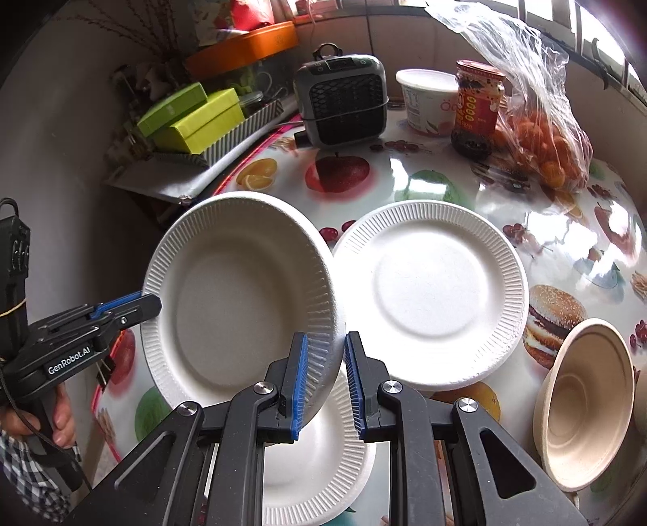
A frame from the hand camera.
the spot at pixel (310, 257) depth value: 6 inches.
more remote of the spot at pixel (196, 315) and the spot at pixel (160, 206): The spot at pixel (160, 206).
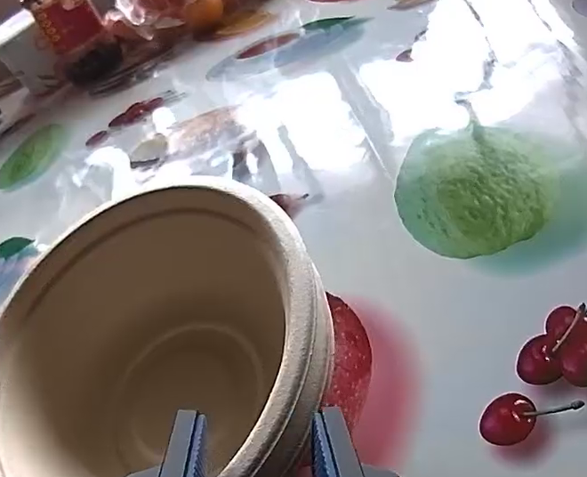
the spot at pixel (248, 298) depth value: 7 inches.
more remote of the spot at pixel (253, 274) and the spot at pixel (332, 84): The spot at pixel (332, 84).
